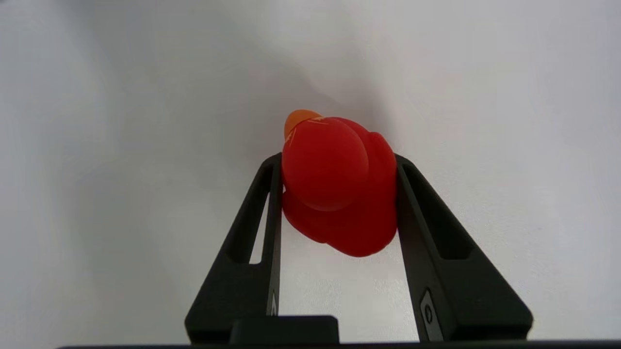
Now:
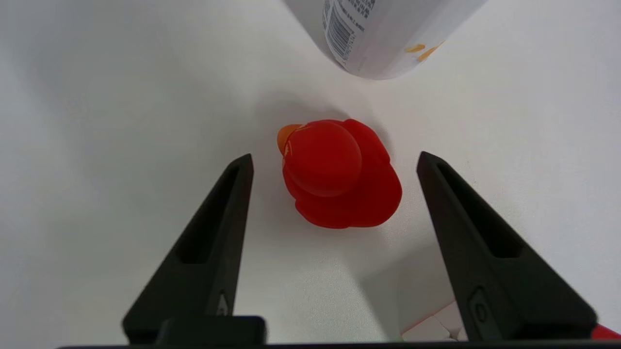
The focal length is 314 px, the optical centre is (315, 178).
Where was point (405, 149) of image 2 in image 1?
out of view
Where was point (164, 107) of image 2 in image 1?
[570, 21]
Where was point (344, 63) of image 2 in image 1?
out of view
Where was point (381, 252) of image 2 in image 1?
out of view
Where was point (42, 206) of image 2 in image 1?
[422, 100]
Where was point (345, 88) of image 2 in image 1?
out of view
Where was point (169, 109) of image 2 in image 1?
[574, 24]
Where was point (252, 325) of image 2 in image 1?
on the gripper
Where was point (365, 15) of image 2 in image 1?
out of view
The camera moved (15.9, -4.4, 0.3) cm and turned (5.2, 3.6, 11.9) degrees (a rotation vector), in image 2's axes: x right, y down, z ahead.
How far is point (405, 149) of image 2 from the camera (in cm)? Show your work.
Same point in image 1: out of view, so can't triangulate
Depth ≈ 15.1 cm
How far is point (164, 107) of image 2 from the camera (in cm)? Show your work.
Same point in image 1: (570, 21)
Lens distortion: small
Without the rotation = (570, 21) rotated by (-5.2, -3.6, -11.9) degrees = (498, 19)
Shift in x = 498 - 164 = 334 px
Pixels from centre = 498 - 315 = 183 px
Depth = (focal length × move right - pixels from centre × move ahead) / shift = (314 × 15.9 - 183 × 0.3) / 334 = (4992.6 - 54.9) / 334 = 4937.7 / 334 = 14.8 cm
